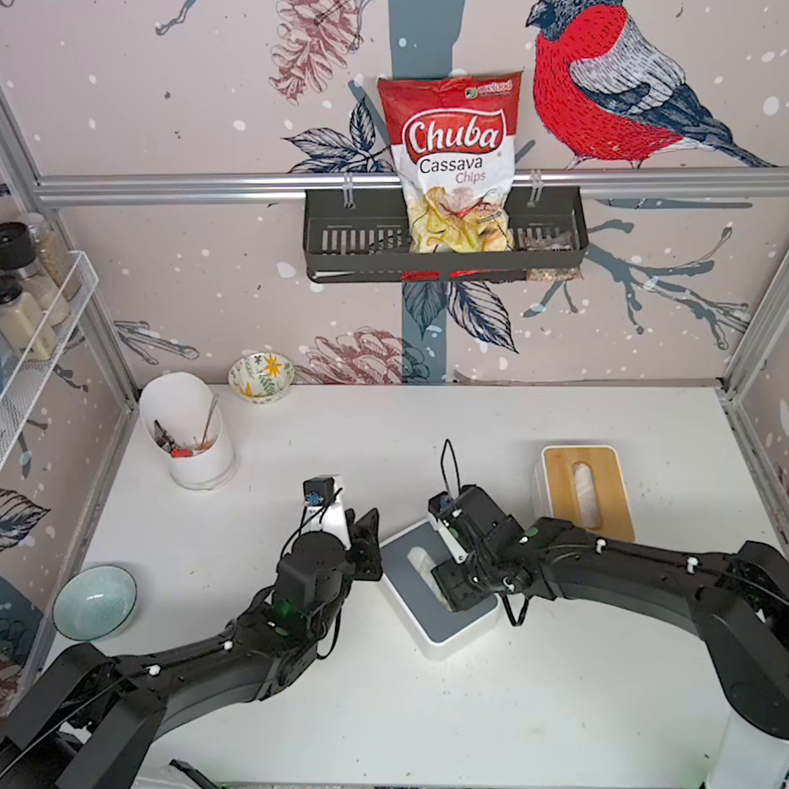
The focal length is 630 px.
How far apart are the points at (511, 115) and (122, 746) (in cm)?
80.4
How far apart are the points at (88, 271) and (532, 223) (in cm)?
65.8
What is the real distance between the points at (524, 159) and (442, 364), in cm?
41.7
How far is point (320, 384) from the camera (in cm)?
126.1
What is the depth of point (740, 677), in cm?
48.5
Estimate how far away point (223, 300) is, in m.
1.130
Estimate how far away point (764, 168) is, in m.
0.967
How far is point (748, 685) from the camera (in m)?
0.485
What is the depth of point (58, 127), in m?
0.894
